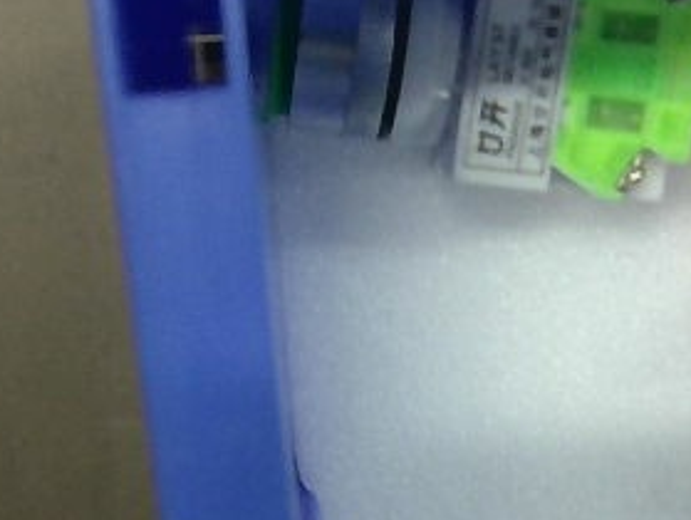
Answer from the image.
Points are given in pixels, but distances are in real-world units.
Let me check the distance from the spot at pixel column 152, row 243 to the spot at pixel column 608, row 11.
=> 10 centimetres
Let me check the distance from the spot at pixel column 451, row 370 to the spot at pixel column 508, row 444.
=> 2 centimetres
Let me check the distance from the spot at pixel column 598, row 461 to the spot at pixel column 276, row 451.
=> 13 centimetres
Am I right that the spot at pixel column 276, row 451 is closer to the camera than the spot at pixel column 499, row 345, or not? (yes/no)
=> yes
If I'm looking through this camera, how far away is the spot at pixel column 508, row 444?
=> 21 centimetres
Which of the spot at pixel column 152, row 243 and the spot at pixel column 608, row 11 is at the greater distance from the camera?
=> the spot at pixel column 608, row 11
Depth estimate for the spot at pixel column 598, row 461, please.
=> 21 centimetres
